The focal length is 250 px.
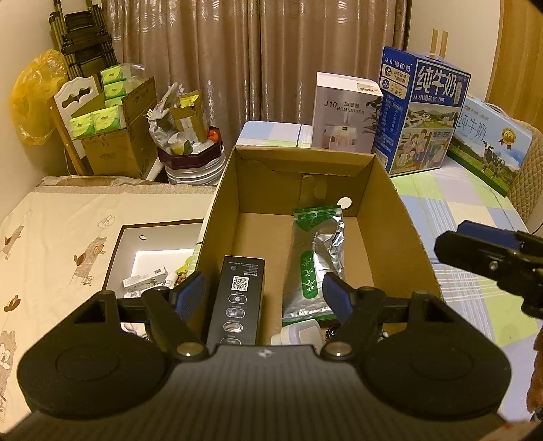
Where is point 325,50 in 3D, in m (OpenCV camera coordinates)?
(0.351, -0.951, 1.211)

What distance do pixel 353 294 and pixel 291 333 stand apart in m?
0.124

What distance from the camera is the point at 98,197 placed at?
894 millimetres

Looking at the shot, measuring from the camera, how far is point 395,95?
0.408 metres

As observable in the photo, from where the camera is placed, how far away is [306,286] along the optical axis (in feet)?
0.971

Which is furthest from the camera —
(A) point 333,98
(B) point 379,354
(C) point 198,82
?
(C) point 198,82

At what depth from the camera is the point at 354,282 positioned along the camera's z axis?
0.335 metres

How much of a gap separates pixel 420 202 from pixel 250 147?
0.373 metres

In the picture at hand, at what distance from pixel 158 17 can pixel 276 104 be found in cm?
96.7

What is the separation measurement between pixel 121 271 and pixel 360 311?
66.1 centimetres

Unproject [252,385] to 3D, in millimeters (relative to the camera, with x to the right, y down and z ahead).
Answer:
(-3, 37, 46)

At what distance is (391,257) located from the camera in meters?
0.285

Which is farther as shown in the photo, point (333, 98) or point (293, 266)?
point (333, 98)

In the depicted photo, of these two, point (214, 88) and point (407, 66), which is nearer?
point (407, 66)

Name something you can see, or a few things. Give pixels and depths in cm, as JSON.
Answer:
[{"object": "white humidifier box", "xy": [344, 112], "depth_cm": 45.2}, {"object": "open cardboard box", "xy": [390, 189], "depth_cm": 29.3}, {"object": "QR code", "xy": [240, 283], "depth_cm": 24.3}]

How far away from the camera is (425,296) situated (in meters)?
0.082

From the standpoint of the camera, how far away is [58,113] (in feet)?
2.602

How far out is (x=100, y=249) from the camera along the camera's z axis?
707 millimetres
